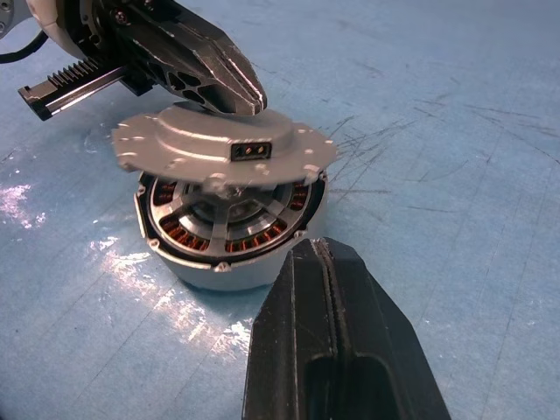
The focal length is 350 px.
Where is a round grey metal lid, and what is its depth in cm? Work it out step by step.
Pixel: (223, 144)
Edge pixels: (112, 139), (333, 160)
Span in the image = sqrt((333 - 112)^2 + (160 - 139)^2) = 222 px
Actual span: about 8.2 cm
Distance = focal length * actual span / span in the image = 350 * 8.2 / 222 = 12.9 cm
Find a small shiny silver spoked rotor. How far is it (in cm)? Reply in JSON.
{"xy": [228, 229], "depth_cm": 15.5}
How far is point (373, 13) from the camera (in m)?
0.319
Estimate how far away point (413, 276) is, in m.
0.171
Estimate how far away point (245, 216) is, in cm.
15.7
